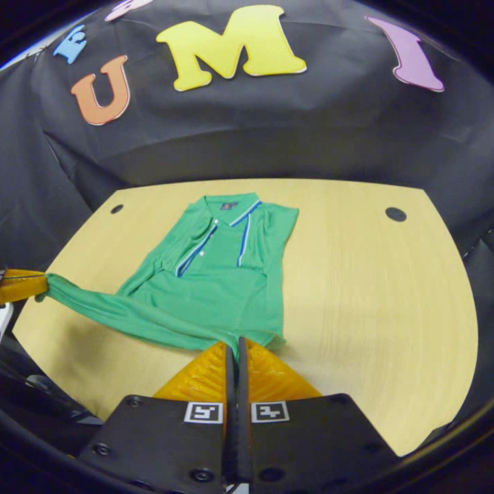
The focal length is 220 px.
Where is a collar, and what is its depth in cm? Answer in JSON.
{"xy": [241, 203], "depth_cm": 54.1}
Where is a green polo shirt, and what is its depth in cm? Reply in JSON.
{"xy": [197, 299], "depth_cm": 36.4}
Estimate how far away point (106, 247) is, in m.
0.549
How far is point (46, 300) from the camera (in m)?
0.445
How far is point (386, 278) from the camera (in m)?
0.307
